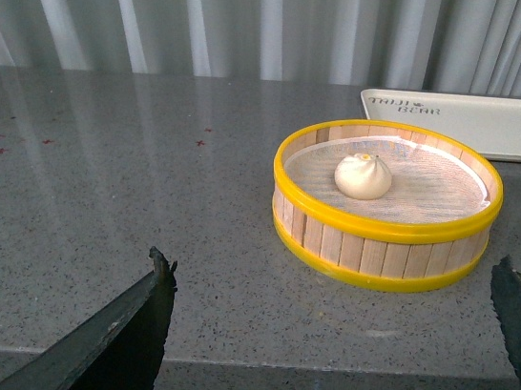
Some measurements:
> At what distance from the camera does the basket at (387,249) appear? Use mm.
294 millimeters
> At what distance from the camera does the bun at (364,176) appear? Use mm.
368 millimeters
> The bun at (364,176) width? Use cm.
6 centimeters
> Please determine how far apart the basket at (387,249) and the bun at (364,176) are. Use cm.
10 centimeters
